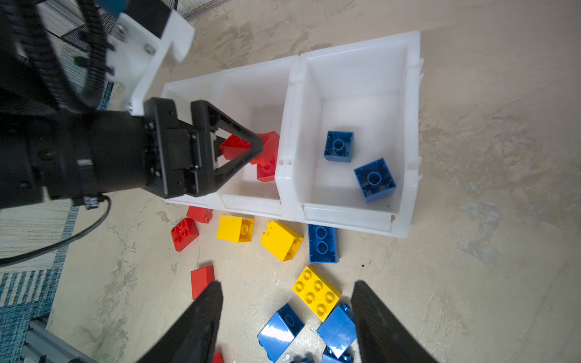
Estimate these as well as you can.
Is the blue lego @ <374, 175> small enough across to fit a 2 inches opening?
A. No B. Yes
B

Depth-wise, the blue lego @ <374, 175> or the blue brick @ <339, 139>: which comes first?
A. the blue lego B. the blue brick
A

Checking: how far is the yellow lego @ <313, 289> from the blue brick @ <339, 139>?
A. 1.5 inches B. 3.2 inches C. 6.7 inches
C

